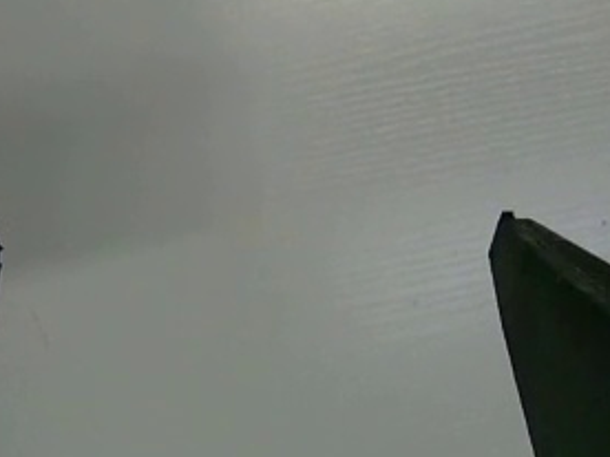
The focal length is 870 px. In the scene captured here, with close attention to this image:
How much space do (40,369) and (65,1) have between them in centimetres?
13.3

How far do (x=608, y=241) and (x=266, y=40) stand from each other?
0.161 metres

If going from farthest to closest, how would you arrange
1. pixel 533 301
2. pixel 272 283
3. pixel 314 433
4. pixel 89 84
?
pixel 314 433
pixel 272 283
pixel 89 84
pixel 533 301

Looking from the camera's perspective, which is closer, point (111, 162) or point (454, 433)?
point (111, 162)

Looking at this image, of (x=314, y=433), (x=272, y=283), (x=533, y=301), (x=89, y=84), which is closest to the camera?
(x=533, y=301)

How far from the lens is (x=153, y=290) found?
0.316 metres

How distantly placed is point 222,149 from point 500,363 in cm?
14.5

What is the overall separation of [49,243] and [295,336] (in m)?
0.098

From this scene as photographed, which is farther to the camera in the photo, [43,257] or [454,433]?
[454,433]

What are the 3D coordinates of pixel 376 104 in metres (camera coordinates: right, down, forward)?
(0.026, -0.045, 0.309)

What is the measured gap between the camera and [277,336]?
33.3 centimetres

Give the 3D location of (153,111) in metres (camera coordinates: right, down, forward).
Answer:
(-0.052, -0.040, 0.293)

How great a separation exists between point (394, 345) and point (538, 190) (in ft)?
0.267

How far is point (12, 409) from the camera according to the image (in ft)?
1.054

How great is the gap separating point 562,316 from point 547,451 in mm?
23

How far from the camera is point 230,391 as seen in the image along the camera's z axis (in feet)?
1.106

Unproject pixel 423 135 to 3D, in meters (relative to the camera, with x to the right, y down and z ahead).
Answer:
(0.043, -0.034, 0.317)

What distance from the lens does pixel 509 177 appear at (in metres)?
0.330

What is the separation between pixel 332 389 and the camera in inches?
13.63

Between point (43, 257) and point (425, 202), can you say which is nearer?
point (43, 257)

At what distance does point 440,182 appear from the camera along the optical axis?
325 mm

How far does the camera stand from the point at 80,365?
321 mm

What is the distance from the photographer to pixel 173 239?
31.1 centimetres
